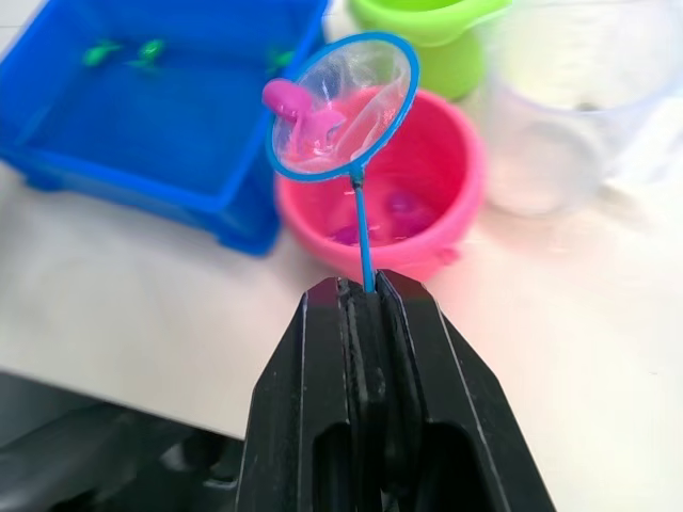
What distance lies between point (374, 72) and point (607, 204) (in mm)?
197

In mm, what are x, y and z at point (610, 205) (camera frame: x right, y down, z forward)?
(181, -32, 278)

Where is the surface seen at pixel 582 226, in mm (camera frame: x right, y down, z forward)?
(161, -17, 277)

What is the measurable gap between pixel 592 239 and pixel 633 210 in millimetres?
34

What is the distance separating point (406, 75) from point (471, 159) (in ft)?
0.225

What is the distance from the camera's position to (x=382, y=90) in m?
0.175

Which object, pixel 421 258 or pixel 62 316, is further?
pixel 62 316

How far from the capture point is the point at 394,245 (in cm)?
20.5

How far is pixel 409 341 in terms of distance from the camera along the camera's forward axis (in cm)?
6.5

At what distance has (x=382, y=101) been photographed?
0.562 feet

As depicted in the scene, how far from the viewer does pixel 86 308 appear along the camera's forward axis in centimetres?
33.8

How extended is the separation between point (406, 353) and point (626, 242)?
0.889 ft

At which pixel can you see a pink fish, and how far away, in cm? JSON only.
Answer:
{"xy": [289, 98], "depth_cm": 18.1}

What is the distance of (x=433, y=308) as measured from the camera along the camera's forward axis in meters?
0.071

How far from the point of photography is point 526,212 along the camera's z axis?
280 millimetres

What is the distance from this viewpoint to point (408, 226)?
0.271m

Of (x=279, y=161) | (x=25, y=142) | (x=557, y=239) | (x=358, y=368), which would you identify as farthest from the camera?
(x=25, y=142)

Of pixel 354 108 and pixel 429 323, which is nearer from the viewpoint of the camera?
pixel 429 323
